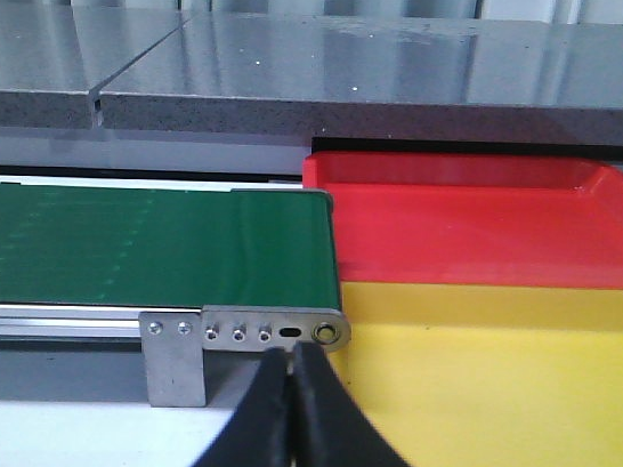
(1) Quick sanity check: the spot at <250, 163> more than 43 cm out from the camera? Write 1 for yes and 0 for no.
Solution: 1
(2) What's the distance to the spot at <555, 178> from the camera position?
Solution: 60.8 cm
(3) Depth reading at the spot at <166, 14>?
Solution: 100.5 cm
(4) Depth of the spot at <124, 141> from the viewer?
Solution: 59.2 cm
(5) Find the distance between the spot at <146, 177> and the camera.
Solution: 61.9 cm
(6) Of the spot at <132, 163> and the spot at <563, 243>, is the latter farther from the camera? Write 1 for yes and 0 for no.
Solution: 0
